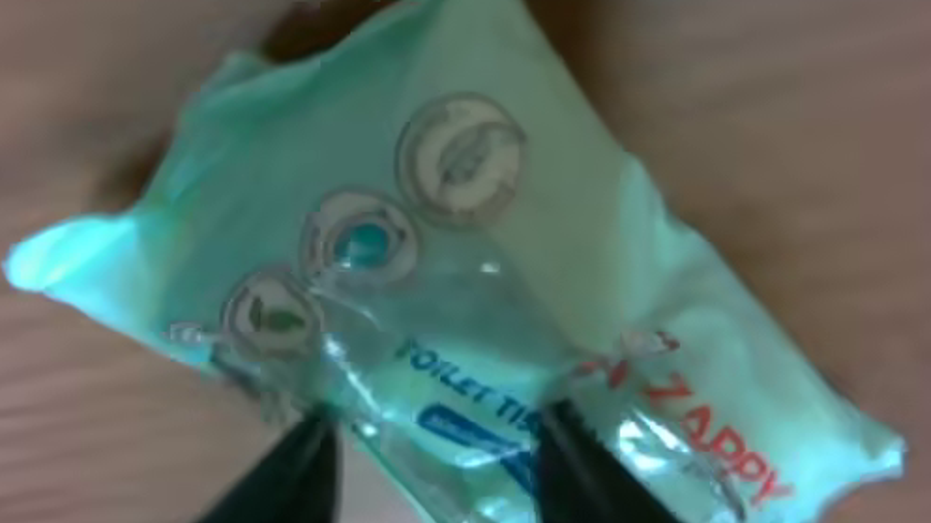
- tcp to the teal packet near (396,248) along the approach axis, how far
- About 0.6 cm.
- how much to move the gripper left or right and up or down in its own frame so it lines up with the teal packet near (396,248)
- 0.5 cm to the left and 3.0 cm up.
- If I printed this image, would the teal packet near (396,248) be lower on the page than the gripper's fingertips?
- No.
